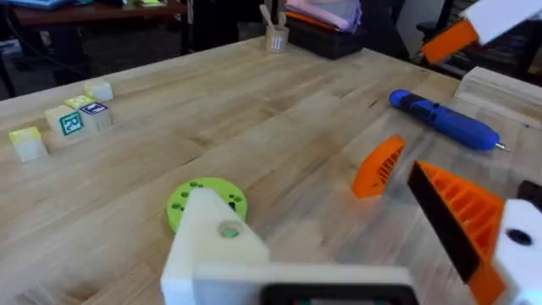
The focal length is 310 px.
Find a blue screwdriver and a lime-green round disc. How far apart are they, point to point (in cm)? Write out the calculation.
Blue screwdriver: pixel (466, 130), depth ≈ 52.7 cm
Lime-green round disc: pixel (240, 203), depth ≈ 34.5 cm
Gap in the image plane ≈ 38.3 cm
Depth gap = 52.7 - 34.5 = 18.2 cm
Straight-line distance = sqrt(gap in the image plane^2 + depth gap^2) = sqrt(38.3^2 + 18.2^2) = 42.4 cm
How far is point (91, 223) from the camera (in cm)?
32.6
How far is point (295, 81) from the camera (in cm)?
67.3
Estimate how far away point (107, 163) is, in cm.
40.0
